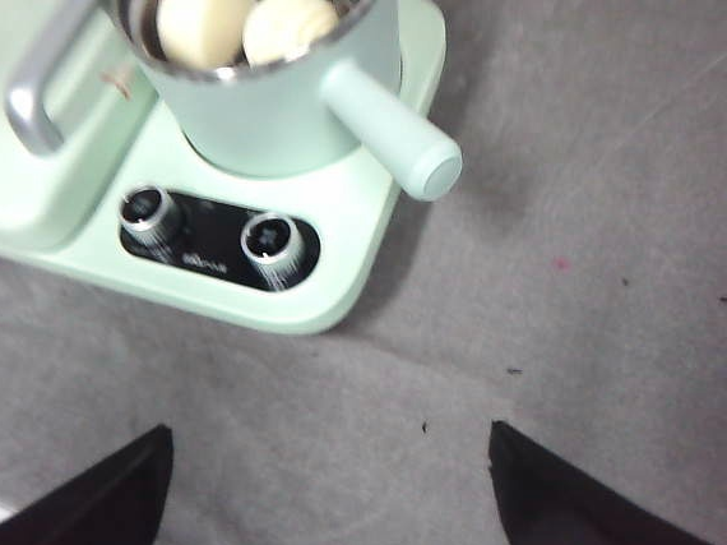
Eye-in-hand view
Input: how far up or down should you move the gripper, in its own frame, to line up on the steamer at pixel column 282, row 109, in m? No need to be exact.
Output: 0.06 up
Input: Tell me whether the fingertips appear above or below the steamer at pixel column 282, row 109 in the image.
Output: below
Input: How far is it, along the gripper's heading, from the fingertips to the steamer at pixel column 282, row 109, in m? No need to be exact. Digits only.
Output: 0.22
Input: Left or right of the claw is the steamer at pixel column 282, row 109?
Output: left
